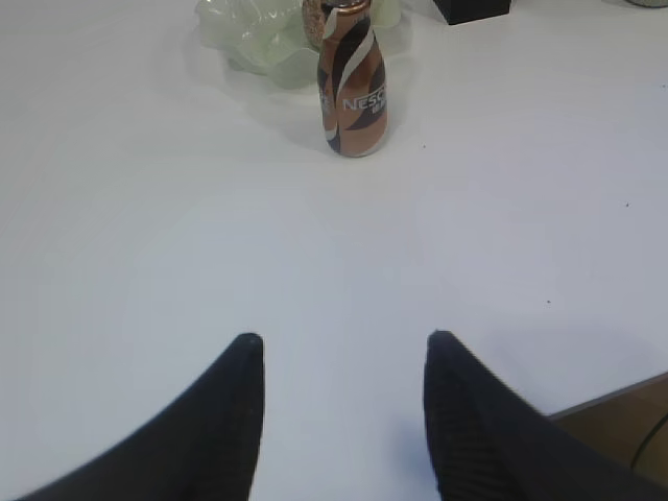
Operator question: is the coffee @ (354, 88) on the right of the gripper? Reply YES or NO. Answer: YES
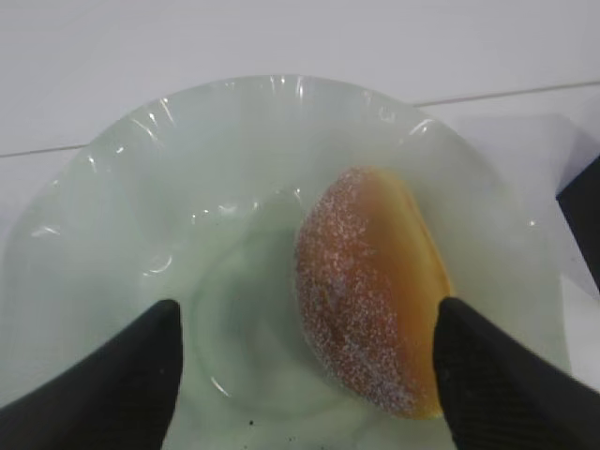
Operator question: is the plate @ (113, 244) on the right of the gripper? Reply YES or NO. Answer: NO
